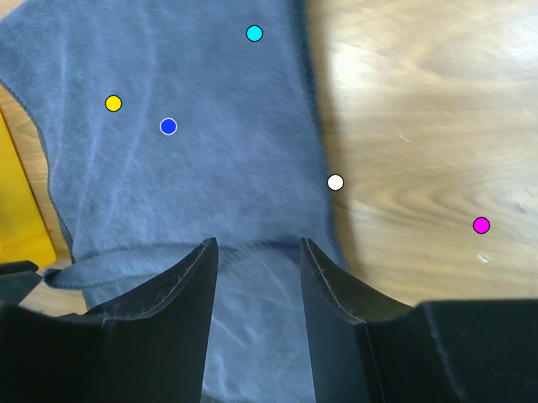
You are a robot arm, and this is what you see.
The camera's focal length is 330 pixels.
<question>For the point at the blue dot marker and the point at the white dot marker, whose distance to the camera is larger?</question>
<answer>point at the blue dot marker</answer>
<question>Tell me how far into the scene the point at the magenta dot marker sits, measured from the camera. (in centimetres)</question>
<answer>16.8</answer>
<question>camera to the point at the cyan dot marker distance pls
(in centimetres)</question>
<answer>19.3</answer>
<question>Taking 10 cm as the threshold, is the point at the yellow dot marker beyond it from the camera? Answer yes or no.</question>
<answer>yes</answer>
